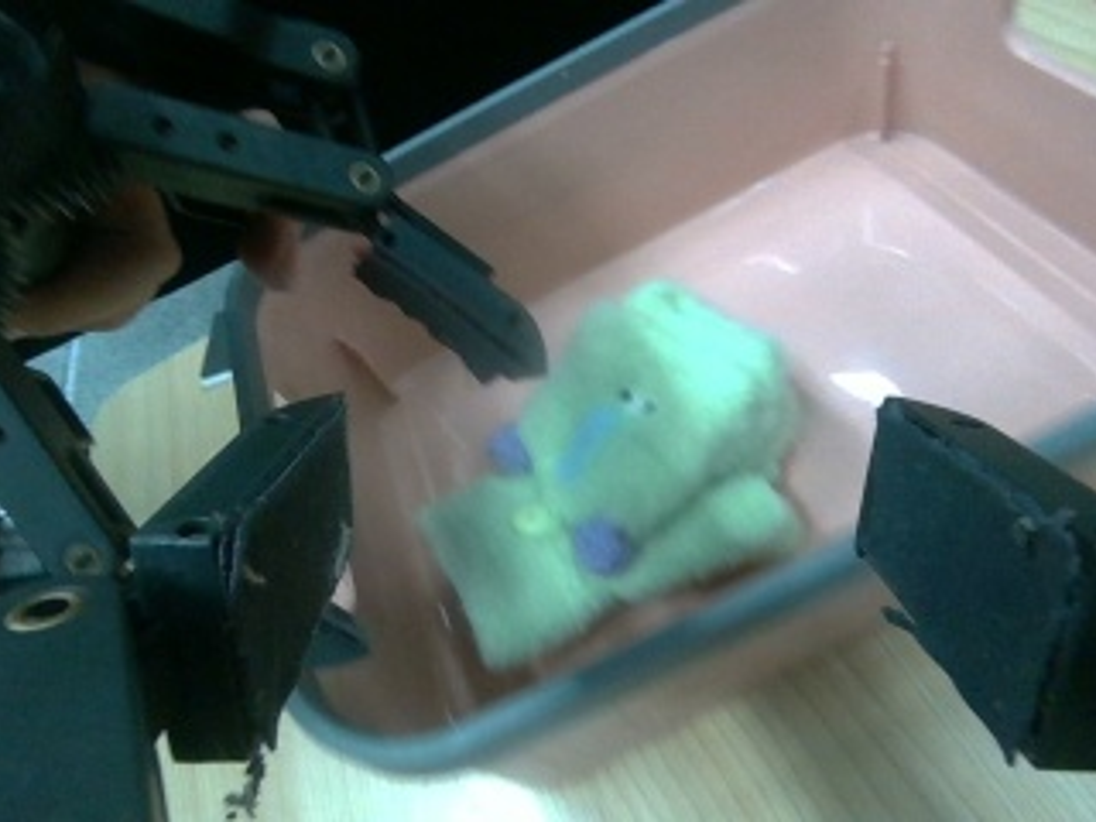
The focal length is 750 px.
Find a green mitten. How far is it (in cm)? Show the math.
Position in the image: (631, 505)
Opposite edges: (430, 538), (786, 386)
Size in the image = sqrt((786 - 430)^2 + (538 - 386)^2) = 387 px
Physical size ≈ 10.9 cm
Distance from the camera = focal length * physical size / size in the image = 750 * 10.9 / 387 = 21.1 cm
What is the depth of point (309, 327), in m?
0.268
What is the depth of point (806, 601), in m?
0.137
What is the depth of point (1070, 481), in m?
0.074
